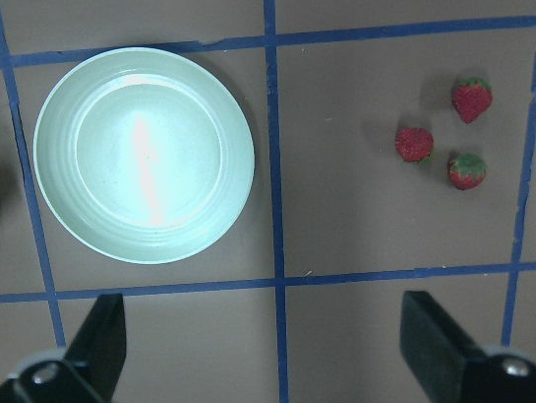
Lateral offset direction of the strawberry near 471,98 relative to the TCP: left or right?
(A) right (B) left
(A)
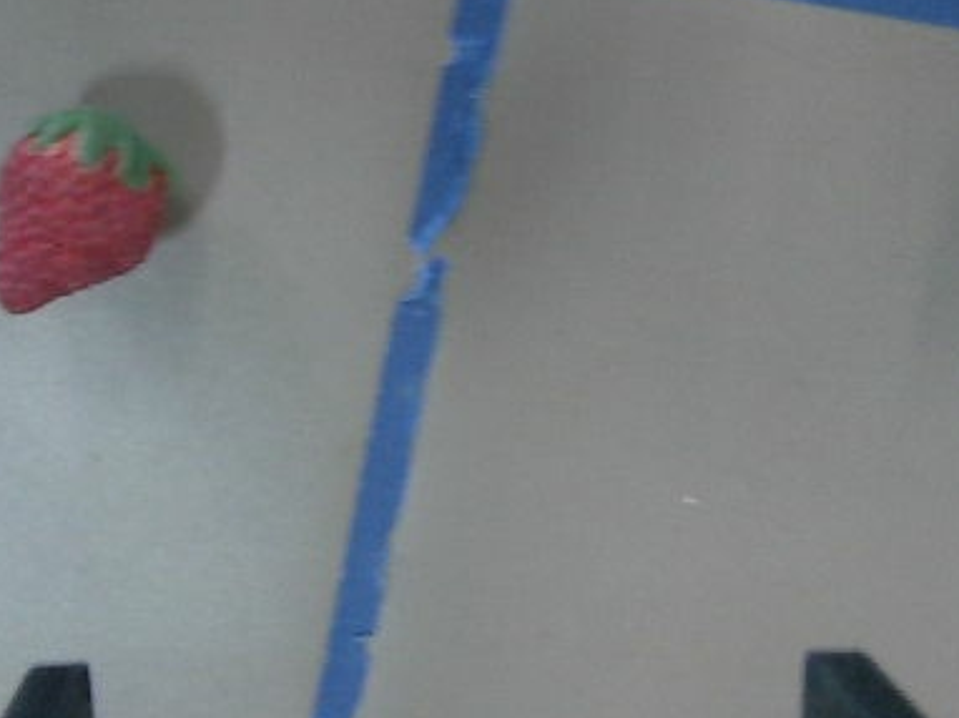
Lateral offset direction of the strawberry near 84,187 relative to the TCP: left or right?
(A) right (B) left
(B)
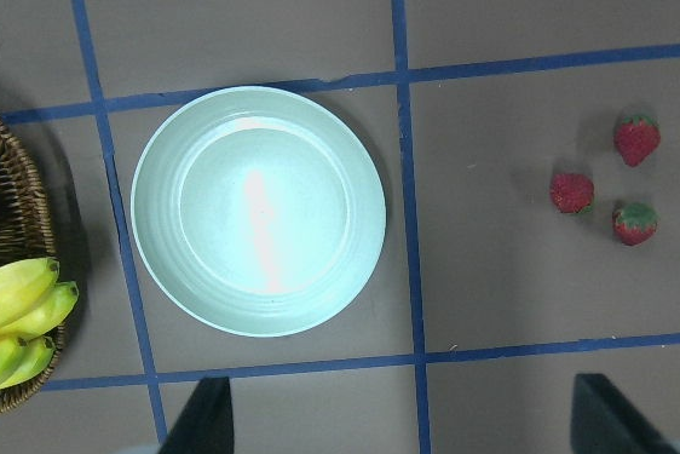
Lateral offset direction of the plate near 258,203 relative to the TCP: left or right?
(A) right (B) left
(B)
